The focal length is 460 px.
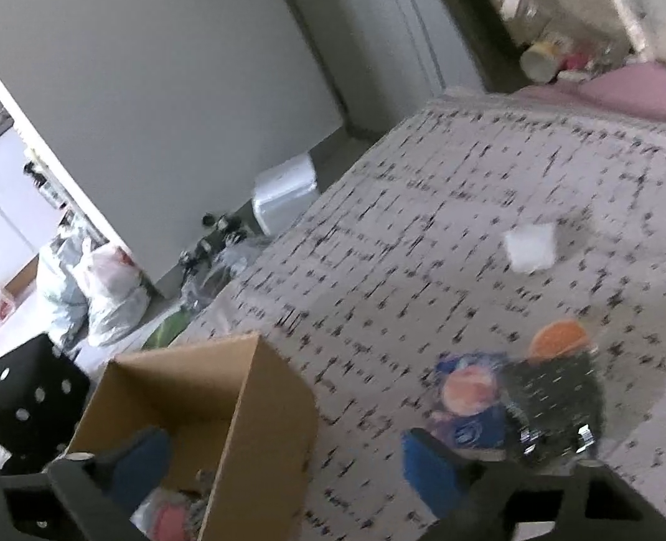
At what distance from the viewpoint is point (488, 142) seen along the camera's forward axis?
49.4cm

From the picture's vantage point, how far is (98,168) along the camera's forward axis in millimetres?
1167

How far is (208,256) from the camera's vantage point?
1307 millimetres

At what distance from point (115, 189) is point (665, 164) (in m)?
1.279

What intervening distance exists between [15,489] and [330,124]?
1.680 metres

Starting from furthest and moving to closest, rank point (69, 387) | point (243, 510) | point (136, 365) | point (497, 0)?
point (69, 387) → point (497, 0) → point (136, 365) → point (243, 510)

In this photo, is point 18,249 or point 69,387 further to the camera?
point 18,249

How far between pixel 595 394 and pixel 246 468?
0.660 feet

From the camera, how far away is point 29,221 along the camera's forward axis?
204.2cm

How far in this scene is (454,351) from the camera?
33.5 centimetres

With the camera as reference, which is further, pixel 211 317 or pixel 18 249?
pixel 18 249

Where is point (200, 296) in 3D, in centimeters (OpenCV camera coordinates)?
(-33.3, 6.2, 114.1)

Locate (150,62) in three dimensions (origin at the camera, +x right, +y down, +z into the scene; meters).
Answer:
(-0.502, -0.613, 1.172)

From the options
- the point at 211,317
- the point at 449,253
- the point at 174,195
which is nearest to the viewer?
the point at 449,253

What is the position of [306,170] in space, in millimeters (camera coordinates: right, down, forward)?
(-74, -294, 1350)

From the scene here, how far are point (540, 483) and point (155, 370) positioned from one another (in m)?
0.319

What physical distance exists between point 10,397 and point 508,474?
125.6cm

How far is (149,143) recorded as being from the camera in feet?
4.094

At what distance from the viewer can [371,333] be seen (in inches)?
14.90

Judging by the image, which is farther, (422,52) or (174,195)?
(174,195)

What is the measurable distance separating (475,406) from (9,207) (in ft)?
8.008

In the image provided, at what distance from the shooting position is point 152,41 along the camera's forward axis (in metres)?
1.151

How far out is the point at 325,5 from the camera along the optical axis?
1.315 metres
